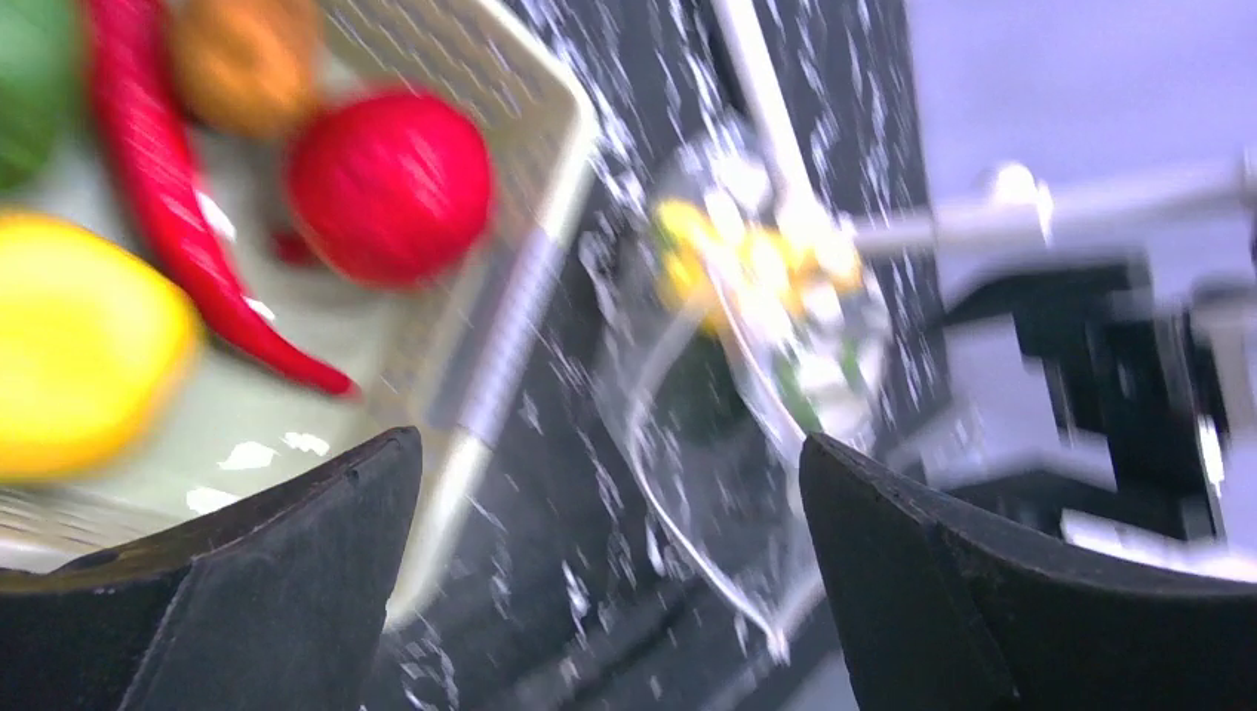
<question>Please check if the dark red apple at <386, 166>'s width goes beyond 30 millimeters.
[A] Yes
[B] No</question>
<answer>[A]</answer>
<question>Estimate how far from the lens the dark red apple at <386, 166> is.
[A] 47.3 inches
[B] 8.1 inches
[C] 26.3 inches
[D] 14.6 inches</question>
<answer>[B]</answer>
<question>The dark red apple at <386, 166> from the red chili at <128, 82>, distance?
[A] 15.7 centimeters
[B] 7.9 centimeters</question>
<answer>[B]</answer>
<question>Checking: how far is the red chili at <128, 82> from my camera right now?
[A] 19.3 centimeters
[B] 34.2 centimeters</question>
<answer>[A]</answer>
